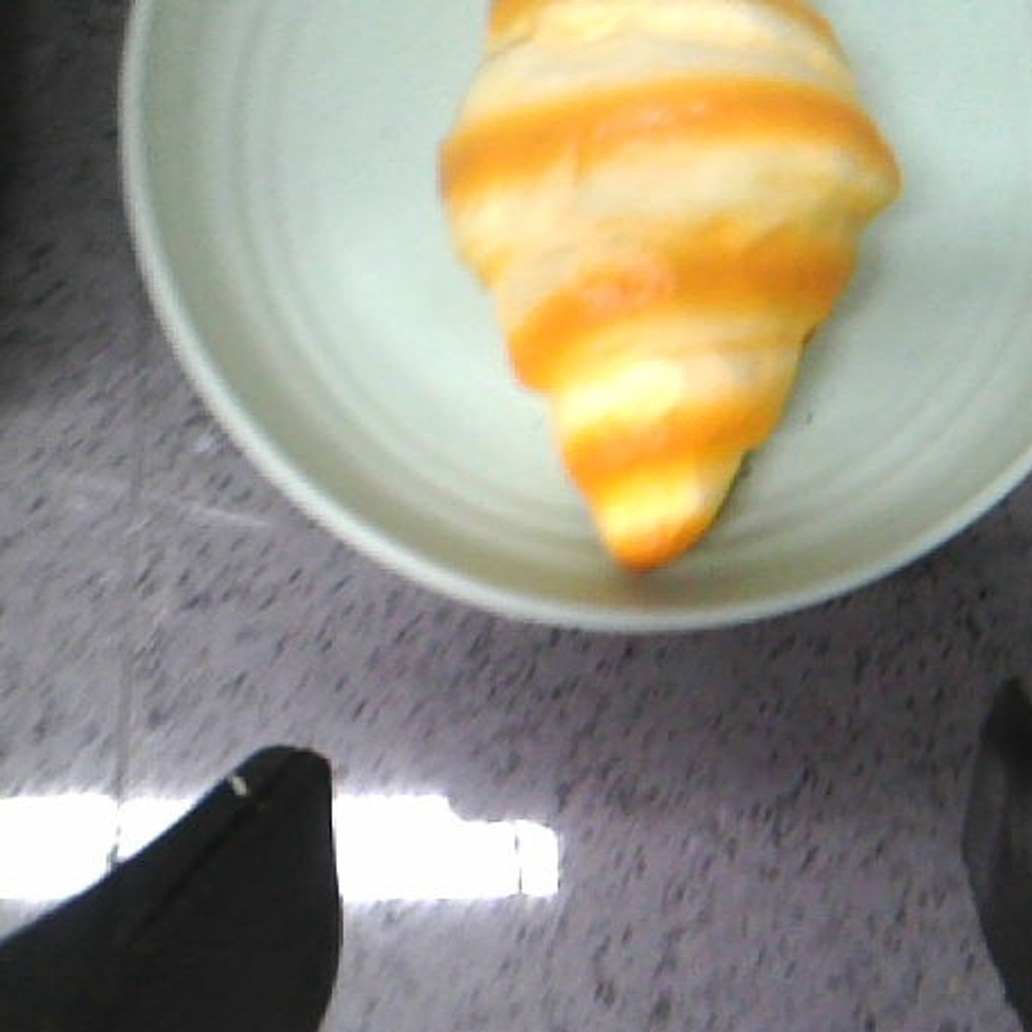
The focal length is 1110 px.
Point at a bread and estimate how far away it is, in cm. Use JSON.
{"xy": [669, 170], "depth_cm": 18.6}
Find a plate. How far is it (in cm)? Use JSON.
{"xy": [324, 315], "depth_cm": 22.6}
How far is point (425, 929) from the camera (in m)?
0.23
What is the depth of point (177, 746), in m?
0.23
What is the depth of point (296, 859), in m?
0.10
